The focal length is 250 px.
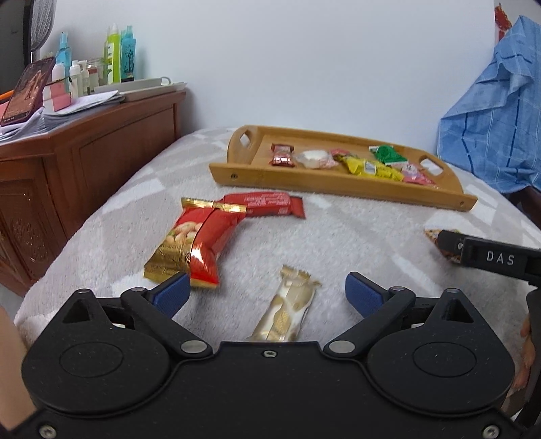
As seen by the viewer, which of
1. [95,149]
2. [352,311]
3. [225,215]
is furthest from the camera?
[95,149]

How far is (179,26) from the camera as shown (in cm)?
56.6

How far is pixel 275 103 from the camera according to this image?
0.691 meters

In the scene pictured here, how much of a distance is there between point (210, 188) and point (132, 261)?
14.3cm

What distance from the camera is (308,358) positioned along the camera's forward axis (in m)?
0.057

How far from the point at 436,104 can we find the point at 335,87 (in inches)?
14.00

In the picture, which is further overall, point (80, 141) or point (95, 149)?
point (95, 149)

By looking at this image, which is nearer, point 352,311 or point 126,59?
point 352,311

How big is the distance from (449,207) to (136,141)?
54.9 centimetres

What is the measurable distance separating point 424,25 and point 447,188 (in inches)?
24.03

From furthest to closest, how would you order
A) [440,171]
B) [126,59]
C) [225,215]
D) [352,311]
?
[126,59]
[440,171]
[225,215]
[352,311]

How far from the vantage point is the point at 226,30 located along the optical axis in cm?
57.8

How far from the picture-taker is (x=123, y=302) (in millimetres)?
82

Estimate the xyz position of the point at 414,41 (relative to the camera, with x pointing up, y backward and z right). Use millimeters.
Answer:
(527, -543, 443)

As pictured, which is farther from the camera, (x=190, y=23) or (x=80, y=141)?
(x=190, y=23)

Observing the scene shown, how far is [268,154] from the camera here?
15.87 inches

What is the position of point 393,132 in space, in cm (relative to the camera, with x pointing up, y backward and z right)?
(25.6, -70.5, 39.5)

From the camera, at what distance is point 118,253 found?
0.692ft

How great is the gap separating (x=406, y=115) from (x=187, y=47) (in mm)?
707

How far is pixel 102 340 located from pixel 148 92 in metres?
0.529

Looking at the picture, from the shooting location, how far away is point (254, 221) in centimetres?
25.4

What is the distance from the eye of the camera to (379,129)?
706mm

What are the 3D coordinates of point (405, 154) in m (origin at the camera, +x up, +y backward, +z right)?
(0.126, -0.479, 0.293)
